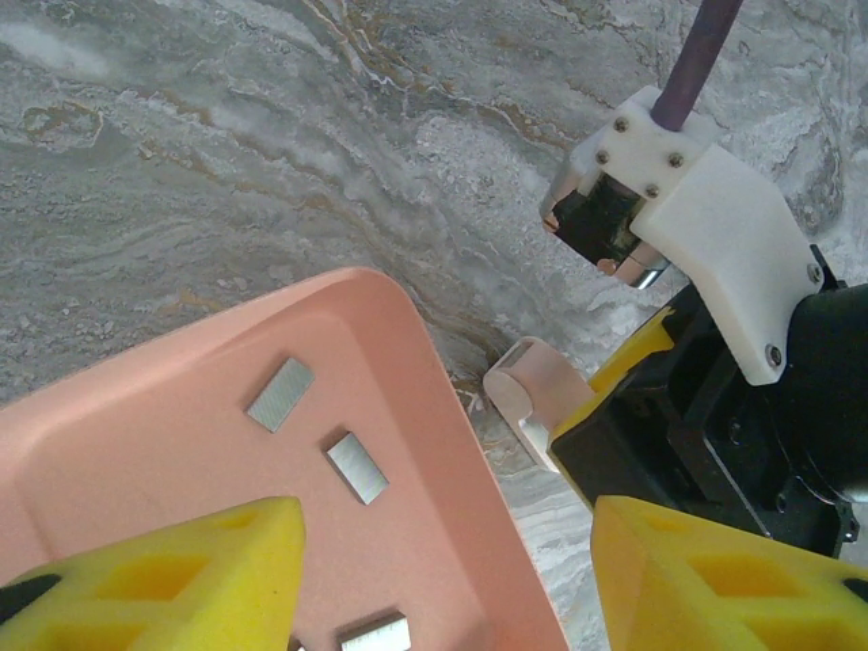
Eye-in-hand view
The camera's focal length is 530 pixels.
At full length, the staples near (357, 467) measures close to 27 mm.
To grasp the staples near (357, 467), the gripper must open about 12 mm.
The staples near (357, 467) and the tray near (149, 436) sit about 72 mm from each other.
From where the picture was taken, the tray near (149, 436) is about 173 mm away.
